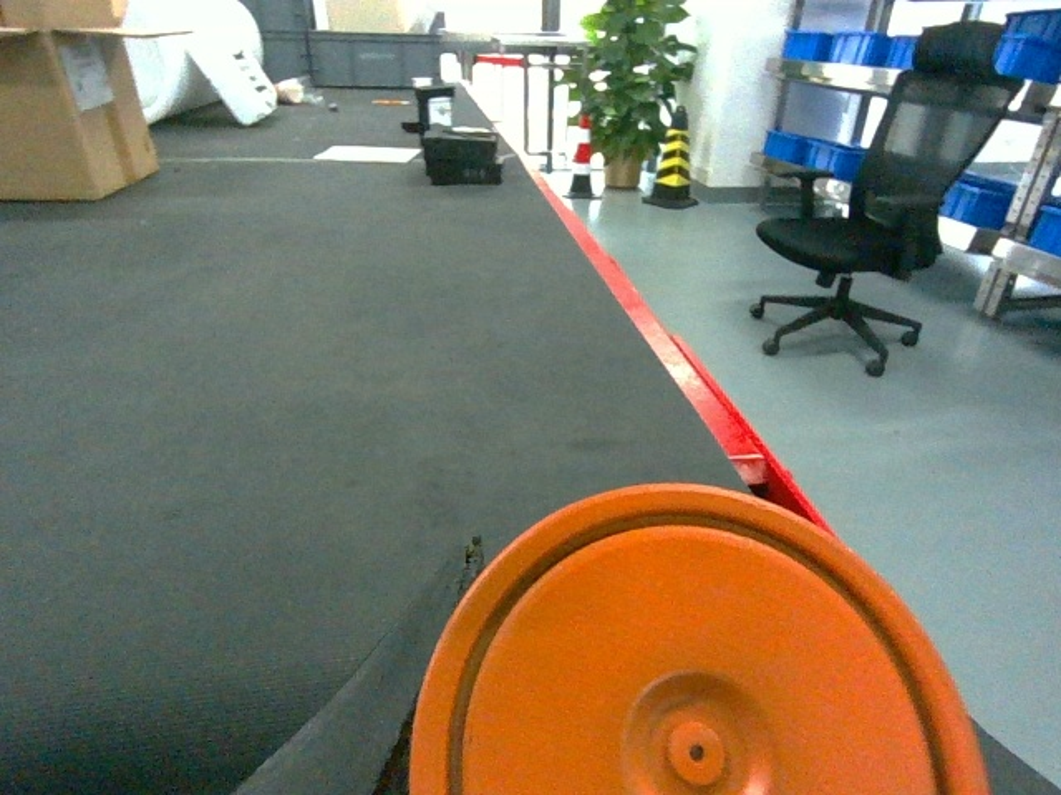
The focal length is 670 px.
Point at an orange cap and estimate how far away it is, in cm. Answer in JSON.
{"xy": [697, 663], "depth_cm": 7.2}
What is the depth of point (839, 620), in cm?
7.3
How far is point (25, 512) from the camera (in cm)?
43.9
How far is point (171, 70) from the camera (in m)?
1.697
